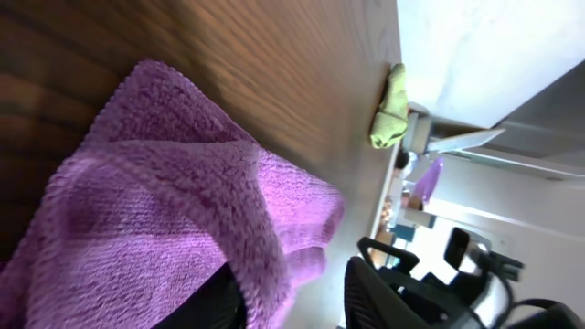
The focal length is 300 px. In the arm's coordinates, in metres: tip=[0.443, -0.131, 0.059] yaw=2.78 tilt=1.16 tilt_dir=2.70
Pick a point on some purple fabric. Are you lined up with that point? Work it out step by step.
Purple fabric: pixel (137, 223)
Going straight down, the gripper lands at: (154, 219)
Gap right in the image ≈ -0.006 m
Gap up in the image ≈ 0.003 m
Image right, in the arm's axes = (cos(yaw), sin(yaw)) = (cos(2.78), sin(2.78)) = (-0.935, 0.354)
Image up, in the arm's axes = (-sin(yaw), cos(yaw)) = (-0.354, -0.935)
Move = gap right * image right + gap up * image up = -0.006 * (-0.935, 0.354) + 0.003 * (-0.354, -0.935) = (0.005, -0.005) m
New position = tip + move = (0.443, -0.131) + (0.005, -0.005) = (0.448, -0.136) m
Distance to move = sqrt(0.005^2 + (-0.005)^2) = 0.007 m
Lined up (within 0.02 m)? 0.007 < 0.02, so yes
